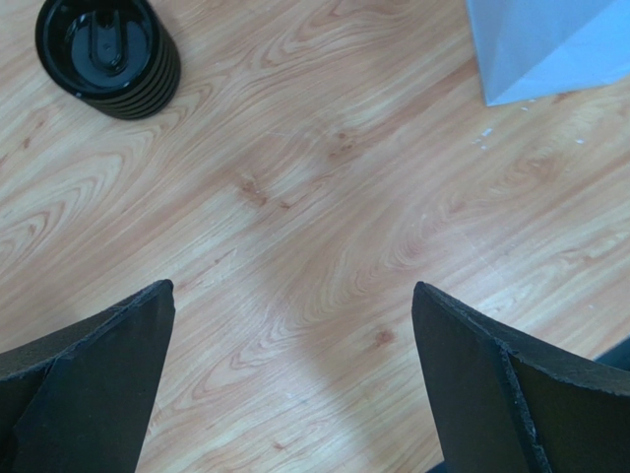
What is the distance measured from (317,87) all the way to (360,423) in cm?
29.4

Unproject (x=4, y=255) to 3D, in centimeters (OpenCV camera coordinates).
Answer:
(-27.9, 1.7, 36.5)

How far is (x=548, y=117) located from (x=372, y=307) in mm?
225

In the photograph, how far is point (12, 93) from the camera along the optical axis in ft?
1.216

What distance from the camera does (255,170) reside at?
1.218 feet

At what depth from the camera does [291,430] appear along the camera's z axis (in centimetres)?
36.4

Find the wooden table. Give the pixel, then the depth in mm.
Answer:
(312, 197), 371 mm

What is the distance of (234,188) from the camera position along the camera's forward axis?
37.0cm

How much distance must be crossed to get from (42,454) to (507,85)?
0.365 meters

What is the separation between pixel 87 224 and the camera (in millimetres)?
367

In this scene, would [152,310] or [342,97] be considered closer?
[152,310]

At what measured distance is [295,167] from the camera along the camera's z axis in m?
0.372

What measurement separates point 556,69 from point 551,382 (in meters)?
0.310

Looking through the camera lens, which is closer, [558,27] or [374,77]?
[558,27]

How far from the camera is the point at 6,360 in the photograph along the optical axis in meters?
0.077

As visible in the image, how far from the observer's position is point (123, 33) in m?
0.316

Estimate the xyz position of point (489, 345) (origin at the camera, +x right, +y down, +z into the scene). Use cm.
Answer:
(3.7, 2.3, 9.2)

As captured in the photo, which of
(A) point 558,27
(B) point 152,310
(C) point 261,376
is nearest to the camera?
(B) point 152,310
